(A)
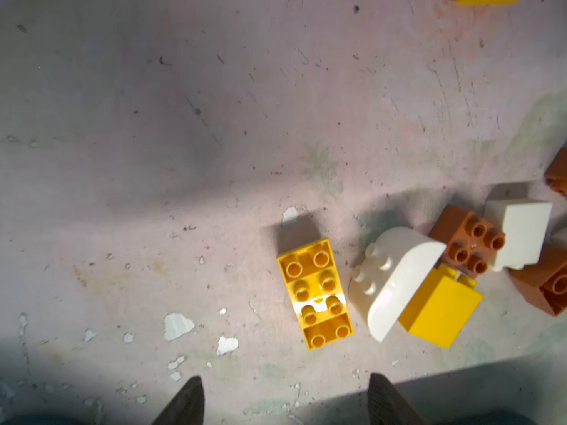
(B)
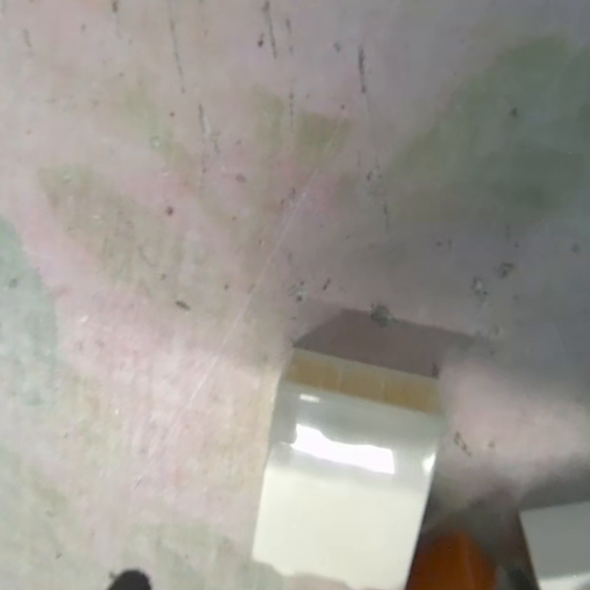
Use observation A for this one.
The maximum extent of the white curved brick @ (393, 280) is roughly six centimetres.
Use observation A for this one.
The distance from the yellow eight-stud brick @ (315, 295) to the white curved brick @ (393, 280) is four centimetres.
